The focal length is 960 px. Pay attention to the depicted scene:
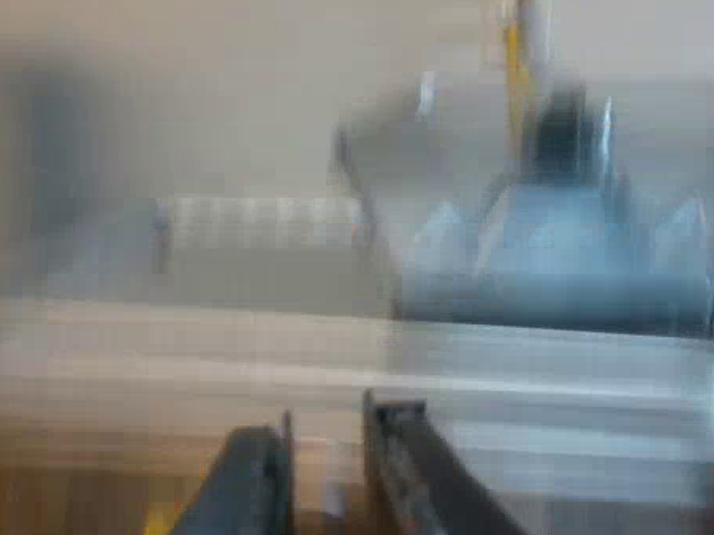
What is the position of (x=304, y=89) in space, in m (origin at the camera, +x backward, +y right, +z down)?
(-0.564, -0.030, -0.104)

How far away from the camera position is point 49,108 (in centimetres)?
58.5

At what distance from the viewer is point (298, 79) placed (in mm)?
563

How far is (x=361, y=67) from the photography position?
0.558 m

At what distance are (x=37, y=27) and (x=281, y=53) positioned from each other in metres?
0.148

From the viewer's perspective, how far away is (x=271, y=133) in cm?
57.0

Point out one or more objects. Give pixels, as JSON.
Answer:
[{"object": "bean hopper", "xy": [569, 211]}]

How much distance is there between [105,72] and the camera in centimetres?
57.6

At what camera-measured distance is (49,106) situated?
585 mm

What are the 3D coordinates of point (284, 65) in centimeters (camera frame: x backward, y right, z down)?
(-56.3, -4.2, -11.7)

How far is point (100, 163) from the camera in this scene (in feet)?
1.929

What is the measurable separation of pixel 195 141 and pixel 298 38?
8.6 cm

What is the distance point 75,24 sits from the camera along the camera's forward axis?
57.3 cm
